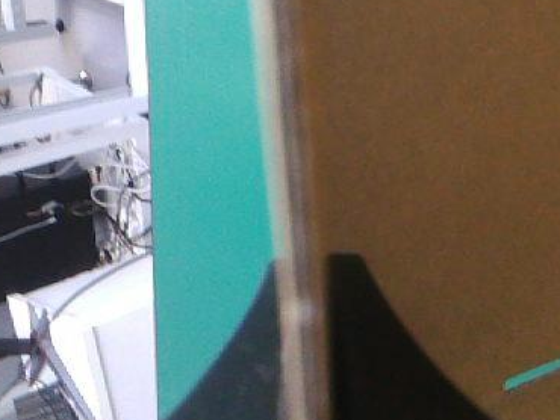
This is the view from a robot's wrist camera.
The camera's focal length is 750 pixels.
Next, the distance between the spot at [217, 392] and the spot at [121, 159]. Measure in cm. about 209.4 cm
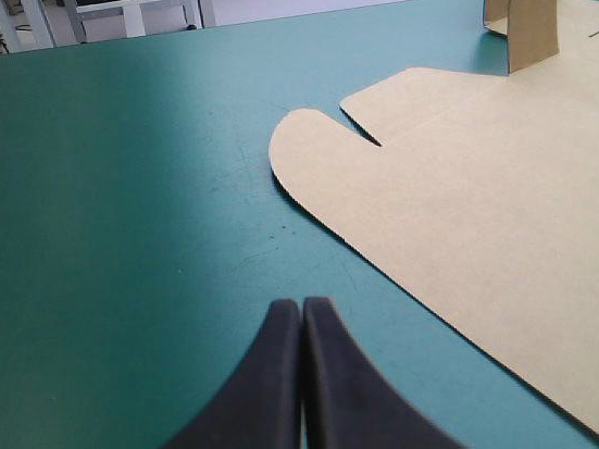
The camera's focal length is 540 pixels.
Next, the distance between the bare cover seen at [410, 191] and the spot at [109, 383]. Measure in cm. about 25.1 cm
